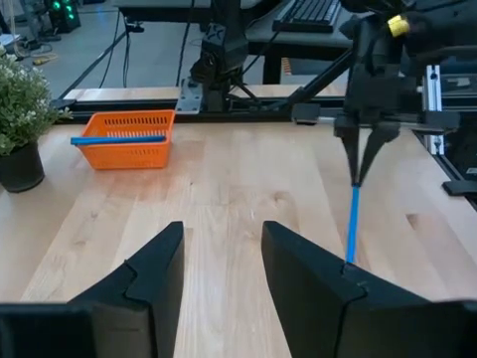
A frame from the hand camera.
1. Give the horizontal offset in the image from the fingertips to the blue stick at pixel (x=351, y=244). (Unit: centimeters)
Right 17.7 centimeters.
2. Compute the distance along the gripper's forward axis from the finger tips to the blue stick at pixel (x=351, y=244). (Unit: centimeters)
Approximately 24.3 centimeters.
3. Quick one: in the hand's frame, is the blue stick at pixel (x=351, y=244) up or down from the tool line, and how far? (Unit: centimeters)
Down 14.8 centimeters.
